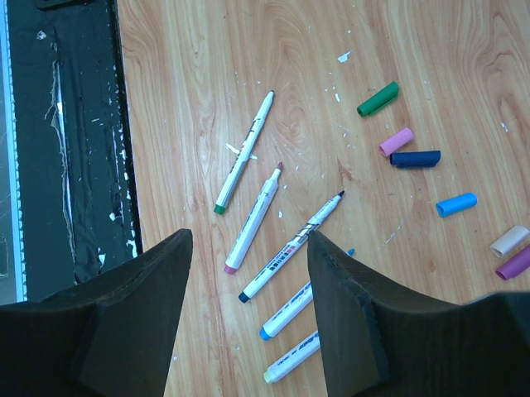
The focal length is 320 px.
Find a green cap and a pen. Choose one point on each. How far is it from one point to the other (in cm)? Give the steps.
Green cap: at (387, 95), depth ≈ 29.5 cm
Pen: at (221, 203), depth ≈ 29.9 cm
Gap across the image ≈ 18.2 cm
Depth gap = 29.9 − 29.5 = 0.4 cm
Straight-line distance = √(gap across the image² + depth gap²) = √(18.2² + 0.4²) = 18.2 cm
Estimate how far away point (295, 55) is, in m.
0.321
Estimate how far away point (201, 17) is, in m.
0.338
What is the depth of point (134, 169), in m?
0.324
